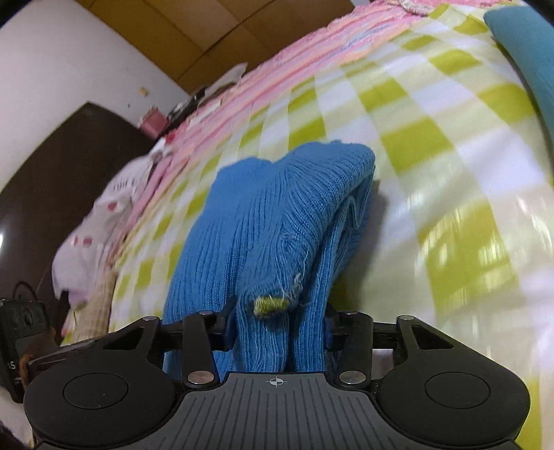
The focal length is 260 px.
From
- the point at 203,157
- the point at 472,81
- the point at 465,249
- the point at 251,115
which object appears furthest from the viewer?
the point at 203,157

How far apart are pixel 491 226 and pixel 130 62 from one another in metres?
2.491

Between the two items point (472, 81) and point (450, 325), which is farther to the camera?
point (472, 81)

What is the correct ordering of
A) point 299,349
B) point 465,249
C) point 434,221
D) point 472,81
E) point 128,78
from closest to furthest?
point 299,349, point 465,249, point 434,221, point 472,81, point 128,78

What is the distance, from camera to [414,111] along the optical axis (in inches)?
7.92

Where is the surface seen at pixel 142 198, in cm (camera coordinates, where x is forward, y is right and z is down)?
(80.2, -47.0, -13.9)

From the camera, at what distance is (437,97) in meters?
0.189

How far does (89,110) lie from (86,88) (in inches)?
12.21

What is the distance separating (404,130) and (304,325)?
0.638 ft

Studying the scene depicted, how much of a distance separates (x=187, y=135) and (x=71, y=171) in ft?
2.093

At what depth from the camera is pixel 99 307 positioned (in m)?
0.464

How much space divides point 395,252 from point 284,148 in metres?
0.224

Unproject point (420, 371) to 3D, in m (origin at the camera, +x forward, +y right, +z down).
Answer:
(0.053, 0.037, 0.035)

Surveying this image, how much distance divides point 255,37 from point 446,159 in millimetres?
2168

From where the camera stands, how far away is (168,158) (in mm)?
917

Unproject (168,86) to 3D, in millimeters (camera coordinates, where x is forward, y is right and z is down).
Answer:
(1893, -991, -1378)

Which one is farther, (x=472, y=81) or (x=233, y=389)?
(x=472, y=81)

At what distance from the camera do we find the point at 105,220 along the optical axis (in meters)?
0.689

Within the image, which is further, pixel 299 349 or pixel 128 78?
pixel 128 78

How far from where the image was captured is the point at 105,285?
0.505 meters

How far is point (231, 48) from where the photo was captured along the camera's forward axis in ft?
5.576

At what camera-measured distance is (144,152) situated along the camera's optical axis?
1327mm

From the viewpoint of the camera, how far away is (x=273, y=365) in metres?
0.104
